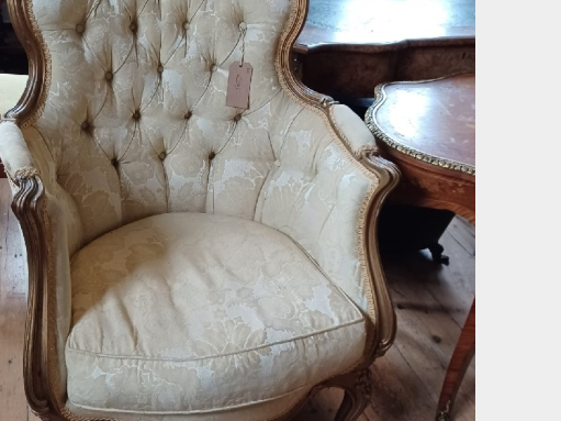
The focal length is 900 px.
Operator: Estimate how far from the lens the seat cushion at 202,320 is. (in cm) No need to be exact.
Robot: 155 centimetres.
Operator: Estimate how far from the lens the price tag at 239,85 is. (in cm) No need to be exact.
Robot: 181 centimetres.
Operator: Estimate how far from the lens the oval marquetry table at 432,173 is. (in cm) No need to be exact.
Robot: 170 centimetres.
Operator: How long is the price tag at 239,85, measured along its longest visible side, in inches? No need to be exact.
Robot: 3 inches.
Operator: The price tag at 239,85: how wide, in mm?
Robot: 47 millimetres.
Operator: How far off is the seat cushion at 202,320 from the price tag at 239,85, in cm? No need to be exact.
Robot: 52 centimetres.
